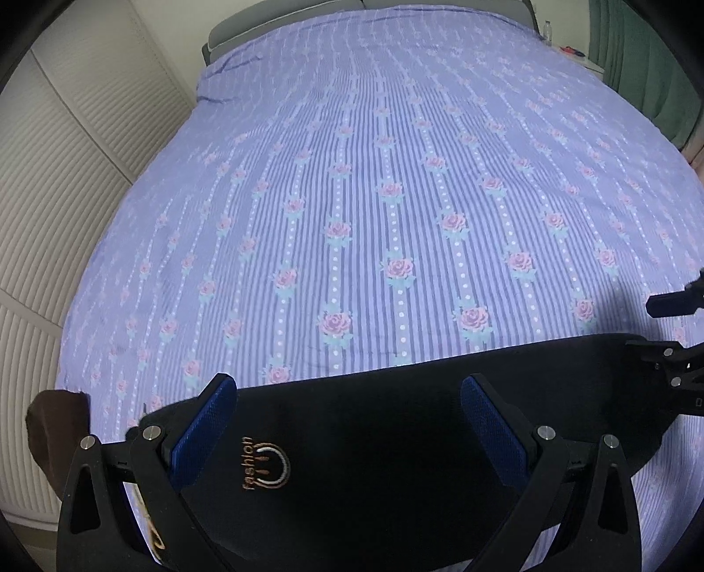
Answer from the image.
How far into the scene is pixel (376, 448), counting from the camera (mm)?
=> The depth is 150 mm.
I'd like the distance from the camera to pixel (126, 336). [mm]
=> It's about 281 mm away.
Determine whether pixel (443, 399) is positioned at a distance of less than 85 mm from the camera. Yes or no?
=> No
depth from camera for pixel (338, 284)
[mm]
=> I'd say 223 mm.
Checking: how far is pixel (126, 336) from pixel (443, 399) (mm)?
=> I get 393 mm.
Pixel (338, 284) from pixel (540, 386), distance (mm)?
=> My estimate is 173 mm.
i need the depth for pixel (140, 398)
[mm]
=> The depth is 234 mm.
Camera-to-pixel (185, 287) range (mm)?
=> Close to 278 mm.
